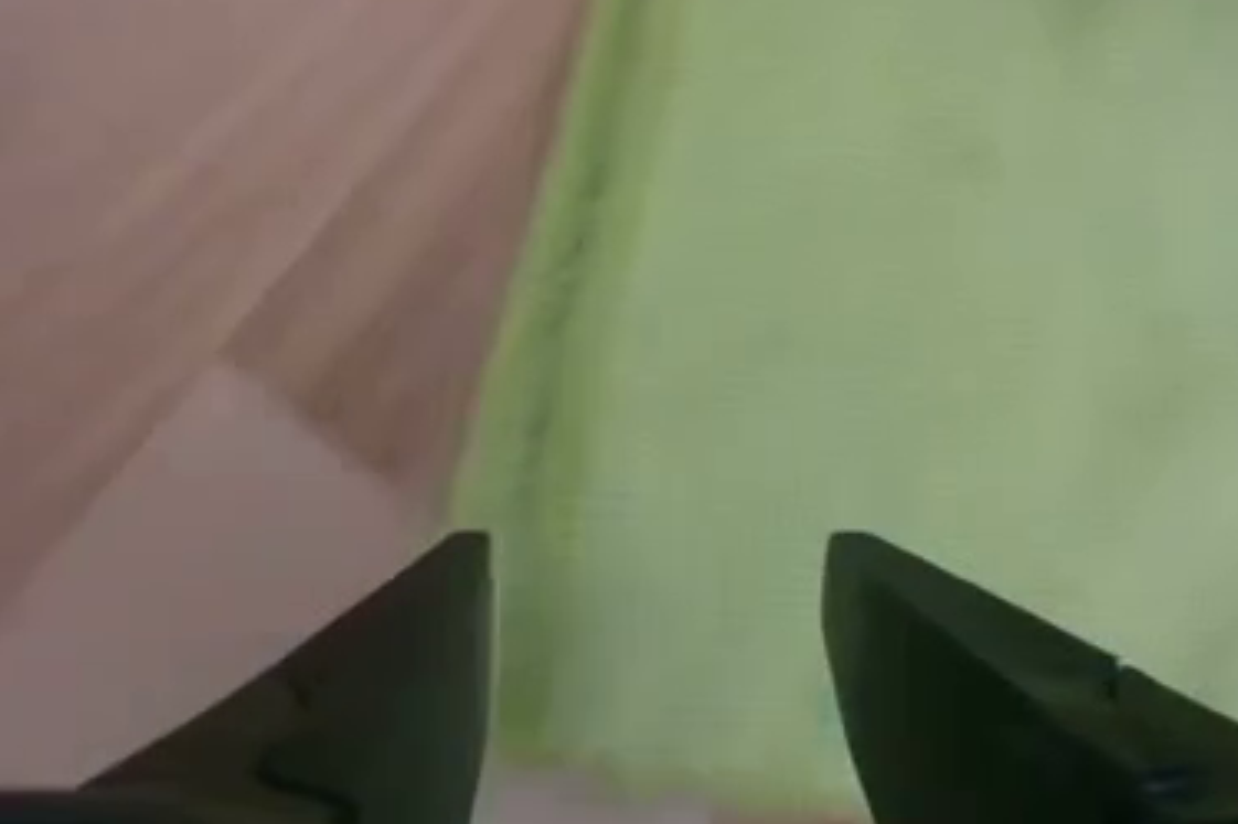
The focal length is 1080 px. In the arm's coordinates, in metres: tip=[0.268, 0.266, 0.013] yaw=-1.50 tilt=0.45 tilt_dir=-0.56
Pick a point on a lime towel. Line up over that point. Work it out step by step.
Lime towel: at (1070, 253)
Going straight down, the gripper lands at: (580, 532)
Offset right in the picture ≈ 0.075 m
Offset up in the picture ≈ 0.038 m
Picture right, in the arm's axes = (cos(yaw), sin(yaw)) = (cos(-1.50), sin(-1.50)) = (0.071, -0.997)
Picture up, in the arm's axes = (-sin(yaw), cos(yaw)) = (0.997, 0.071)
Move = offset right · picture right + offset up · picture up = 0.075 · (0.071, -0.997) + 0.038 · (0.997, 0.071) = (0.043, -0.072) m
New position = tip + move = (0.268, 0.266) + (0.043, -0.072) = (0.311, 0.194) m
Length of the move = √(0.043² + (-0.072)²) = 0.084 m
Lined up already (within 0.02 m)? 0.084 ≥ 0.02, so no
